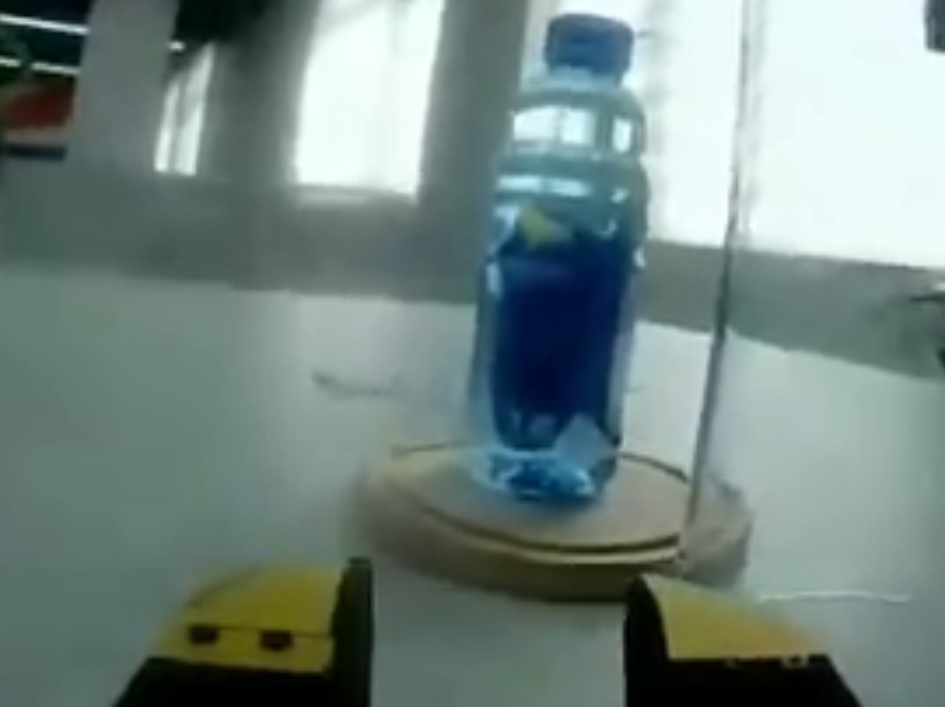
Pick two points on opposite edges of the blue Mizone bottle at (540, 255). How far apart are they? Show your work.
Real span ≈ 6.3 cm
Opposite edges: (488, 249), (637, 268)
Span in the image = √((637 - 488)² + (268 - 249)²) = 150 px
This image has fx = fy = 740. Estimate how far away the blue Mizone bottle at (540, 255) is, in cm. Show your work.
Distance = focal length × real span / span in the image = 740 × 6.3 / 150 = 31.1 cm
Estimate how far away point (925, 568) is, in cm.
25.9
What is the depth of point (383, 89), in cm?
368.2
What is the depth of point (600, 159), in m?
0.30
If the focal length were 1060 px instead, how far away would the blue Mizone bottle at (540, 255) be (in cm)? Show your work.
Distance = focal length × real span / span in the image = 1060 × 6.3 / 150 = 44.5 cm
